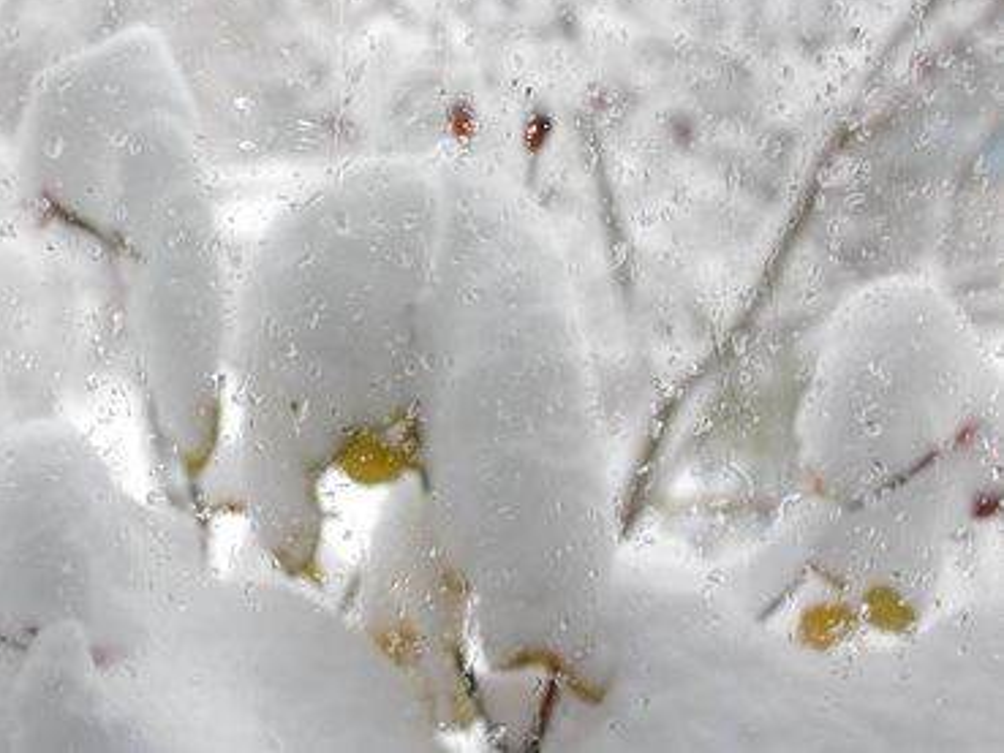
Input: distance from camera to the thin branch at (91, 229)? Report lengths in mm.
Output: 628 mm
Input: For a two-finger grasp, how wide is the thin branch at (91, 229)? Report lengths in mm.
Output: 4 mm
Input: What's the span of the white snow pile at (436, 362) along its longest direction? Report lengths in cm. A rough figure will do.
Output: 19 cm
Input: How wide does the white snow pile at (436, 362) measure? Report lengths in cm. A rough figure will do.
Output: 12 cm
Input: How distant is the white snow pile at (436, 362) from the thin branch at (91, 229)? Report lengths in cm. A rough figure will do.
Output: 13 cm
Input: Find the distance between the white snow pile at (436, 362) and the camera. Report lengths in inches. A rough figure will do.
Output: 23 in
